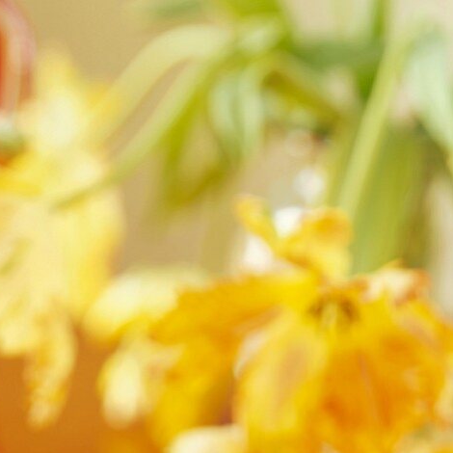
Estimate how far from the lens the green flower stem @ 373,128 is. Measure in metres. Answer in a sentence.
Looking through the camera, the green flower stem @ 373,128 is about 1.21m away.

